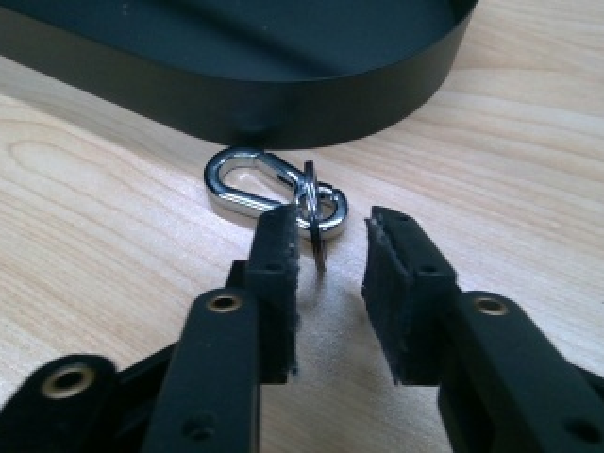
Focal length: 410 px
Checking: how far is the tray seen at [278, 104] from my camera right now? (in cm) 12.3cm.
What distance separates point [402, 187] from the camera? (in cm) 13.5cm.
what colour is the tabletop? light beige wood
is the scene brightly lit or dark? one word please bright
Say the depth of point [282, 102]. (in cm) 12.3cm.
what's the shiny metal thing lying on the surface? it's a carabiner-style clip with a split ring attached.
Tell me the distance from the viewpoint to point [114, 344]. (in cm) 10.7cm.
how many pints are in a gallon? 8 pints
